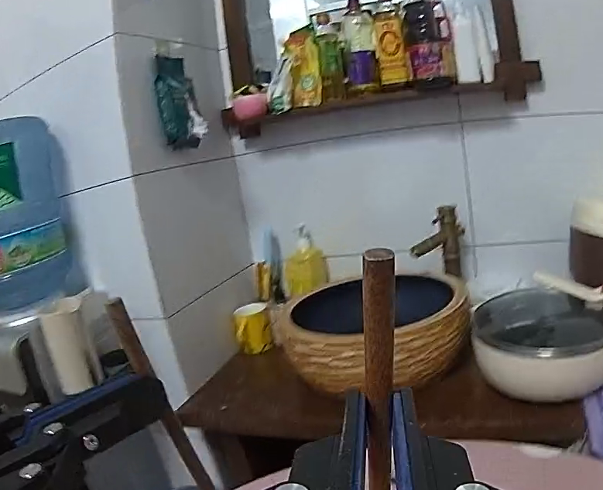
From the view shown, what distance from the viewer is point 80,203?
983 mm

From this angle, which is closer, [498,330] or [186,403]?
[498,330]

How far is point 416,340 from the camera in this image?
0.77 meters

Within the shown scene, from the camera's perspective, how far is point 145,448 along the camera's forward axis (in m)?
1.06

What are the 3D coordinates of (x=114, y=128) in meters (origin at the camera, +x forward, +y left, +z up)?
(0.900, 0.384, 0.237)

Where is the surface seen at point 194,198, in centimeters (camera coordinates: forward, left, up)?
(109.8, 25.2, 11.0)

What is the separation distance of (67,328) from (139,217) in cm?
26.4

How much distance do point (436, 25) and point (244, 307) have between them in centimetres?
80.8

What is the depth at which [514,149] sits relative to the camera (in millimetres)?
999

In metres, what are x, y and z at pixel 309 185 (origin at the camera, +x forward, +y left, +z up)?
(1.209, -0.018, 0.151)

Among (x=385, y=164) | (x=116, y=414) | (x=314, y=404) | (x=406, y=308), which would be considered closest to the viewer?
(x=116, y=414)

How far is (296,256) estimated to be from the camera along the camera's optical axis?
119.0 centimetres

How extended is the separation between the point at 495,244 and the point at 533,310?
0.33 m

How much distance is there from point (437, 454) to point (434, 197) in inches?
41.72

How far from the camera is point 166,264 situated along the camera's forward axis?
3.258 ft

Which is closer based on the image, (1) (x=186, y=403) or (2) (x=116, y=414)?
(2) (x=116, y=414)

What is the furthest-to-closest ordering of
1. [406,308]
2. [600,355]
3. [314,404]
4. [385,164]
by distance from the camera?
[385,164] > [406,308] > [314,404] > [600,355]

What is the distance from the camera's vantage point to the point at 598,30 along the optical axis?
85.2 centimetres

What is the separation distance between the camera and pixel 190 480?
1087mm

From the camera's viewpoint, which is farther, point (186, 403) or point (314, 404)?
point (186, 403)

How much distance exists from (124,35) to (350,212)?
26.95 inches

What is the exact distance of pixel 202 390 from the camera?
3.335 feet

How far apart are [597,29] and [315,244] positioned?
2.911 ft
